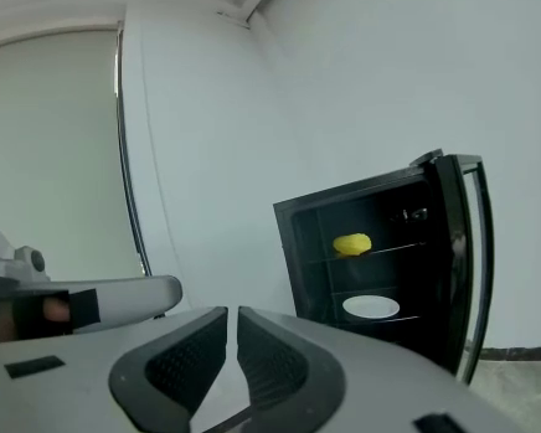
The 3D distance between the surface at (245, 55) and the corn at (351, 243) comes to 1.397 m.
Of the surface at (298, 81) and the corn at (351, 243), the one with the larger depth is the surface at (298, 81).
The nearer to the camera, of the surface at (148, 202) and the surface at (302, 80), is the surface at (148, 202).
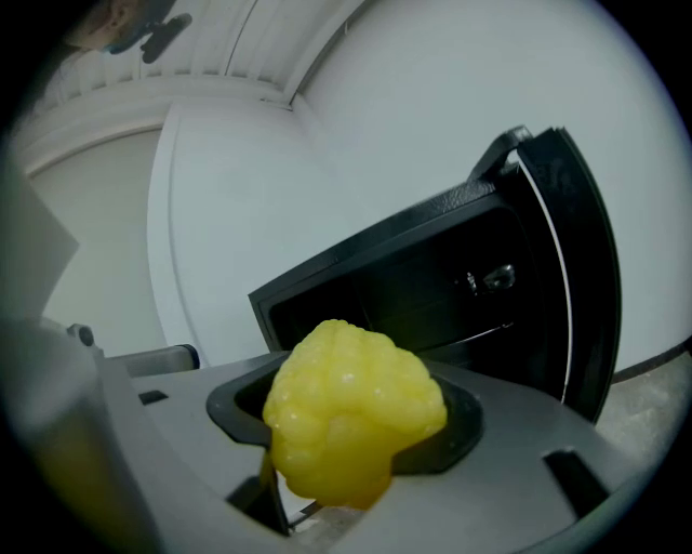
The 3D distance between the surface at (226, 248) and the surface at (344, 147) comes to 0.882 m.
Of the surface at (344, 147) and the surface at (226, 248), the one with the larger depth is the surface at (344, 147).
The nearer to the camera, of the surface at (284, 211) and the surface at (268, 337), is the surface at (268, 337).
